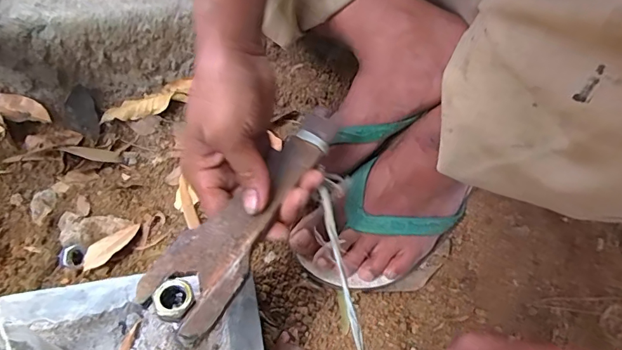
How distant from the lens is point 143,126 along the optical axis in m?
0.536

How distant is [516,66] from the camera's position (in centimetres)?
19.1

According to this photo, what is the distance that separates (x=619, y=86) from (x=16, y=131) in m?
0.563

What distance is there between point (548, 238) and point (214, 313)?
34.1cm

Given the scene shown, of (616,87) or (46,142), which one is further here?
(46,142)

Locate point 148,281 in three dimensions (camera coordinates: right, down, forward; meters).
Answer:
(-0.102, 0.067, 0.282)

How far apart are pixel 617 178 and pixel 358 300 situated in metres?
0.290

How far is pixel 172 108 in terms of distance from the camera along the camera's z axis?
54.7cm

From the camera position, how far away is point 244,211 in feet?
1.045

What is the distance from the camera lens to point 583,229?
447 millimetres

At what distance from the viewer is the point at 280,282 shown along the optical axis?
41.0 cm

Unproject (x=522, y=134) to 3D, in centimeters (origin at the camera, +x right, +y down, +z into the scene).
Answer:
(9.8, -1.9, 20.8)

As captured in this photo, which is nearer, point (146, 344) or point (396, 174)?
point (146, 344)

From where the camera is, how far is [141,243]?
443 millimetres

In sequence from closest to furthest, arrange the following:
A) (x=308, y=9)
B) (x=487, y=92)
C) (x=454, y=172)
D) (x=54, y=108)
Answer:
(x=487, y=92), (x=454, y=172), (x=308, y=9), (x=54, y=108)

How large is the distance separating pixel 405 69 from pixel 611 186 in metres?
0.271

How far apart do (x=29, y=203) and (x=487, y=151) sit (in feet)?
1.521

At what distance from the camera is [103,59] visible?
51.6cm

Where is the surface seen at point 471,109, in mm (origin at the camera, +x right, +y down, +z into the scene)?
(82, -34, 231)

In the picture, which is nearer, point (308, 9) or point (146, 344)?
point (146, 344)

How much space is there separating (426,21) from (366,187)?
16.5cm

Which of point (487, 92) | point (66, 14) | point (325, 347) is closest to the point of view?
point (487, 92)

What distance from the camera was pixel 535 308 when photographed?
1.340ft
